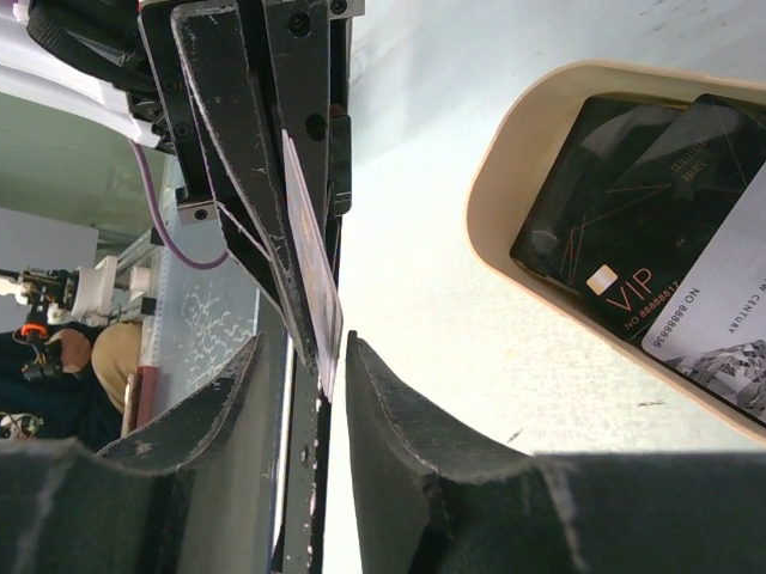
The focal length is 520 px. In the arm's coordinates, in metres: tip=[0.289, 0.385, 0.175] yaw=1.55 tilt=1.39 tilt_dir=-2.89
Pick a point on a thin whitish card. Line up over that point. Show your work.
Thin whitish card: at (731, 331)
Where the gripper would land: (601, 394)
Gap right in the picture ≈ 0.065 m
Gap up in the picture ≈ 0.009 m
Picture right, in the arm's axes = (cos(yaw), sin(yaw)) = (cos(1.55), sin(1.55)) = (0.021, 1.000)
Picture up, in the arm's axes = (-sin(yaw), cos(yaw)) = (-1.000, 0.021)
Move = gap right × picture right + gap up × picture up = 0.065 × (0.021, 1.000) + 0.009 × (-1.000, 0.021) = (-0.008, 0.065) m
New position = tip + move = (0.289, 0.385) + (-0.008, 0.065) = (0.281, 0.450) m
Length of the move = √((-0.008)² + 0.065²) = 0.065 m
Lined up before the move (within 0.02 m)? 0.065 ≥ 0.02, so no
